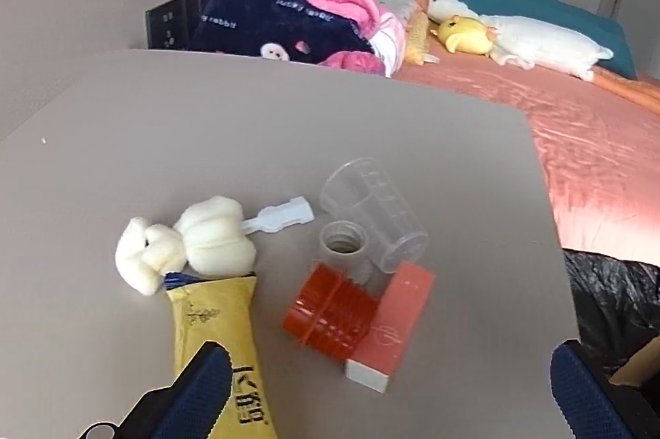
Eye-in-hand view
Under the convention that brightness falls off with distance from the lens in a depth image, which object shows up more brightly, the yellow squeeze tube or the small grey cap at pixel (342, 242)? the yellow squeeze tube
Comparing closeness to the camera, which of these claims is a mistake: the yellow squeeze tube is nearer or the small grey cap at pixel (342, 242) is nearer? the small grey cap is nearer
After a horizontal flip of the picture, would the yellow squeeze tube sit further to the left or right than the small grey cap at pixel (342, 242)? right
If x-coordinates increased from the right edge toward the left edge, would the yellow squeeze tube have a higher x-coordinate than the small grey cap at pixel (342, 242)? yes
